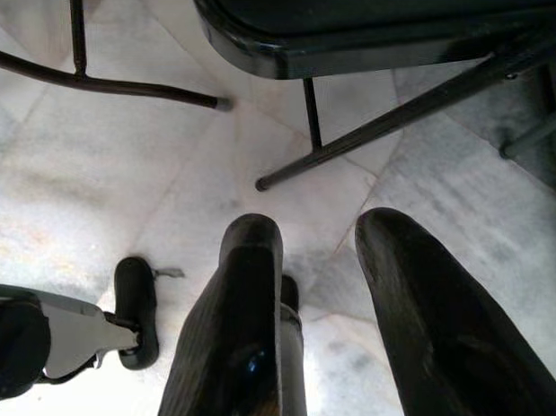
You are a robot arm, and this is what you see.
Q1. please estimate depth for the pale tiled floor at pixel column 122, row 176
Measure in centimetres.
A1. 67.8 centimetres, roughly.

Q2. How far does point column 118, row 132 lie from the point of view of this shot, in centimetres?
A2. Point column 118, row 132 sits about 68.6 centimetres away.

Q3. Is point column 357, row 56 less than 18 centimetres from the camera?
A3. no

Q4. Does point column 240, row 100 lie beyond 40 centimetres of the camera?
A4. yes

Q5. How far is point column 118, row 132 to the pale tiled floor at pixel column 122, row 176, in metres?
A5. About 0.084 metres apart.

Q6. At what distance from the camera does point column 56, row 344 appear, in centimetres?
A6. I'd say 37.1 centimetres.

